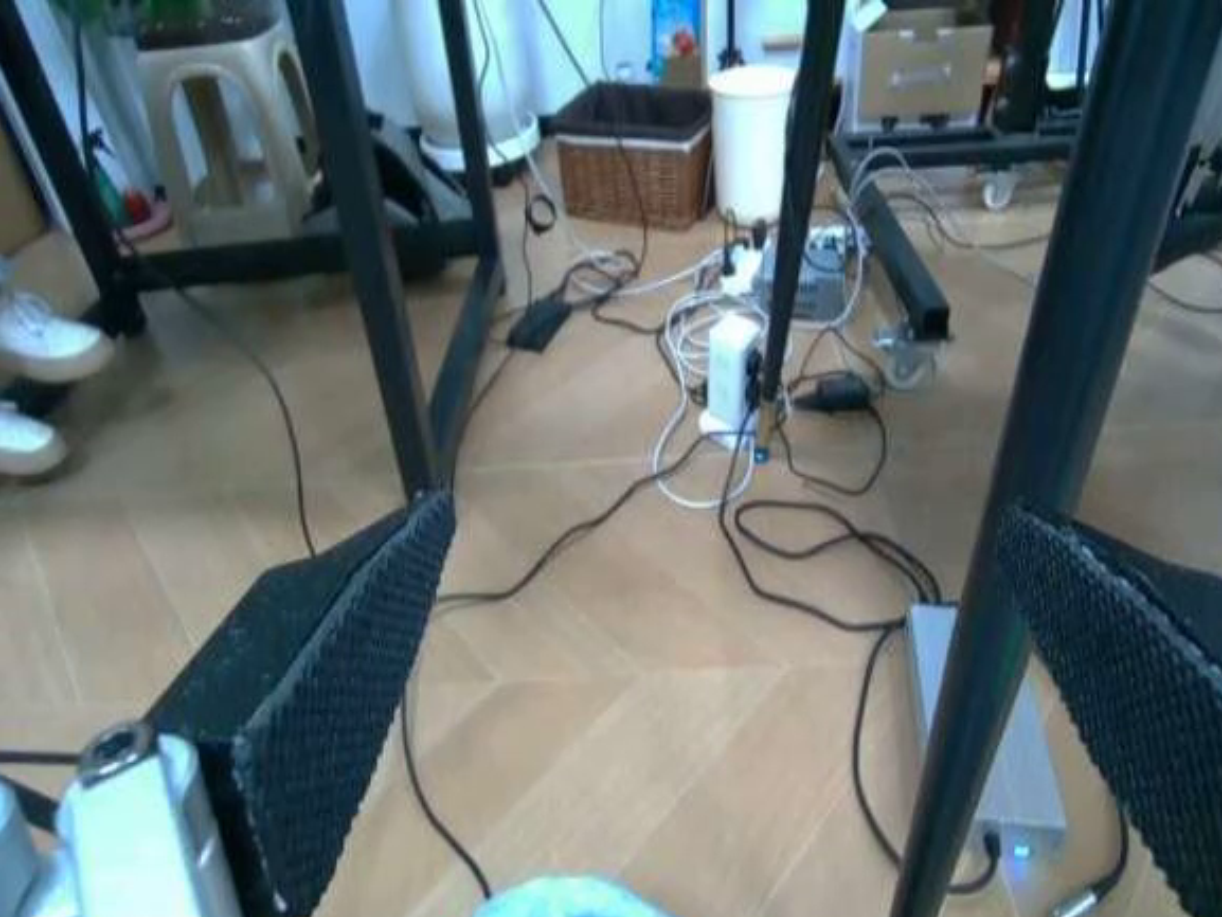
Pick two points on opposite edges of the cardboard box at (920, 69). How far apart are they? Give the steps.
Physical size ≈ 38.8 cm
Edge pixels: (850, 69), (983, 69)
Size in pixels = 983 - 850 = 133 px
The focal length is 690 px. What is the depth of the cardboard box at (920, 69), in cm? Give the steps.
Distance = focal length × physical size / size in pixels = 690 × 38.8 / 133 = 201.3 cm
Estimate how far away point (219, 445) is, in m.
1.35
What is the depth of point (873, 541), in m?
1.09
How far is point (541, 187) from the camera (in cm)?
218.6
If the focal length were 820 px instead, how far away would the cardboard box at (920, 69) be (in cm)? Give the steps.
Distance = focal length × physical size / size in pixels = 820 × 38.8 / 133 = 239.2 cm
